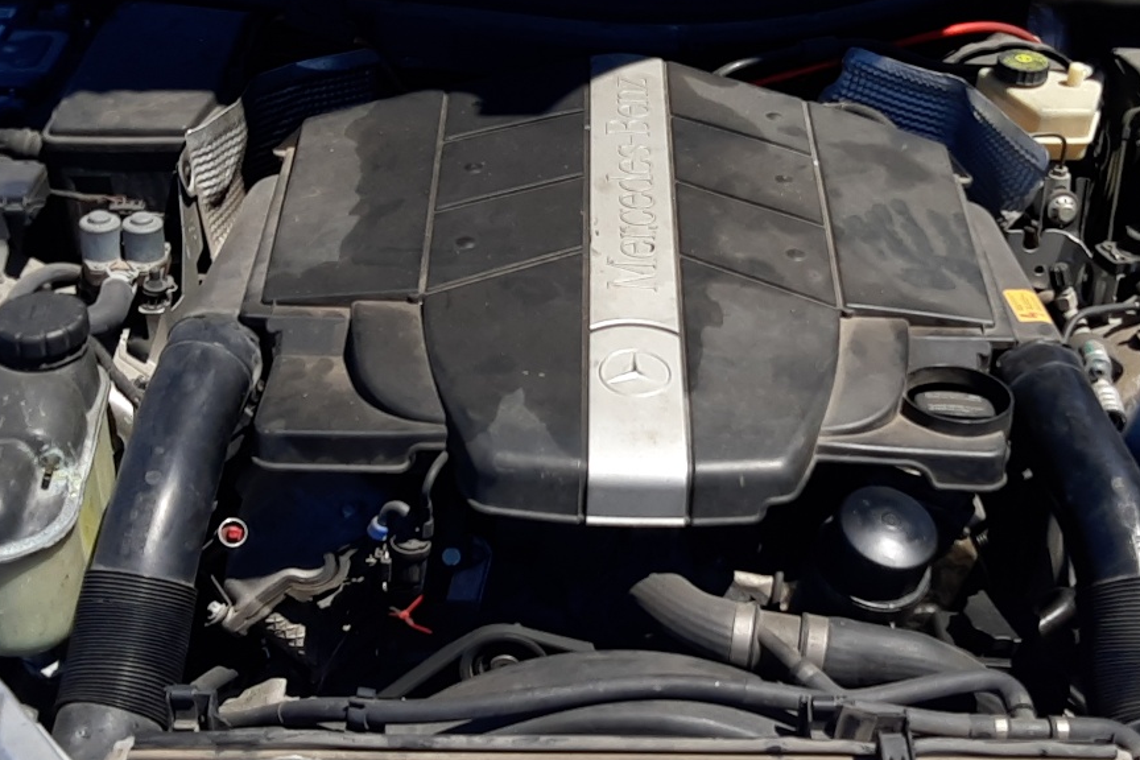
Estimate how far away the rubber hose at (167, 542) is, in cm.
115.5
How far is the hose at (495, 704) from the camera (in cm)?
102.0
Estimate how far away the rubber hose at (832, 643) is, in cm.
113.7
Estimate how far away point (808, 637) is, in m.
1.10
